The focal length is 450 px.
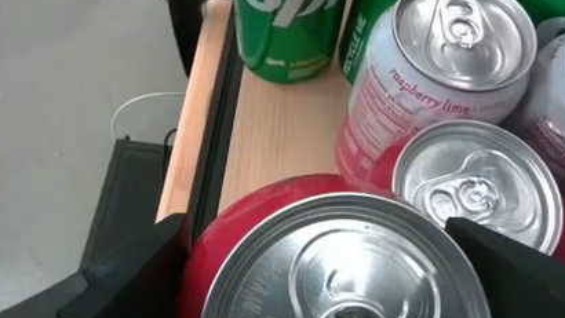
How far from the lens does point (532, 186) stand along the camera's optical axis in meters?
0.141

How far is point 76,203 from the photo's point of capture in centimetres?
115.1

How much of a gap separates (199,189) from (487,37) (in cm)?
19.8

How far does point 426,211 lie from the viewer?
13.4 cm

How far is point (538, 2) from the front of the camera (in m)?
0.196

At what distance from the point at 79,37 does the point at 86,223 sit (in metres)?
0.601

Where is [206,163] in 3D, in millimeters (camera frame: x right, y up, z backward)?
(-52, -3, -304)

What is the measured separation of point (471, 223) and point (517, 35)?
0.335ft

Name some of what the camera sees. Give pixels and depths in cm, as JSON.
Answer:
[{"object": "red Fanta can", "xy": [343, 304], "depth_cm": 7.7}]

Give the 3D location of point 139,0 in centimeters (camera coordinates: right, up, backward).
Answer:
(-45.9, 50.9, -142.2)

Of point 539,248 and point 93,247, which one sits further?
point 93,247

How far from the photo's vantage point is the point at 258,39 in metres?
0.252

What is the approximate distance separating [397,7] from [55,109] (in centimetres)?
129.7

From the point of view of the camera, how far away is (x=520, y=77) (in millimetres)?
159

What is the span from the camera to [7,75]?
1306mm

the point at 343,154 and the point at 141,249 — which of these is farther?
the point at 343,154

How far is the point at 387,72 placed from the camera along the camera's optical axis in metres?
0.170

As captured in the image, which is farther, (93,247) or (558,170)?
(93,247)
